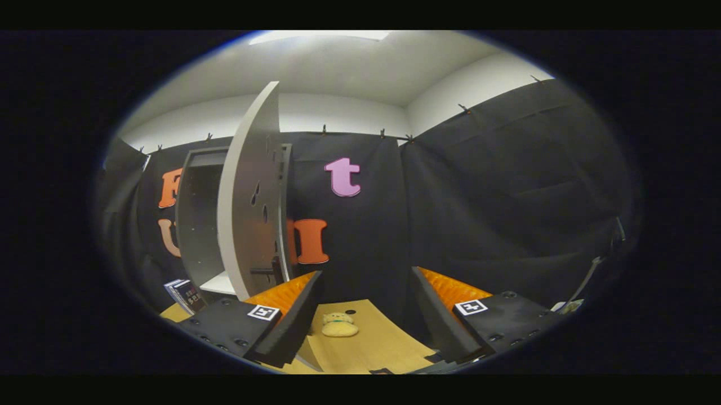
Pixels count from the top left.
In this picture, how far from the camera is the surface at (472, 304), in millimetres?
roughly 70 millimetres
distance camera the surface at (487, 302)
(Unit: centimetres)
roughly 6.8 centimetres
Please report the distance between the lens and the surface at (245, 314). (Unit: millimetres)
roughly 61 millimetres
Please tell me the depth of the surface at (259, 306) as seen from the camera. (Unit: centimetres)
roughly 7.2 centimetres
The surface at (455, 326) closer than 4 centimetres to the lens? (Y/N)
N
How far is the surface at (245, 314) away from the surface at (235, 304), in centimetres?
roughly 1.2 centimetres
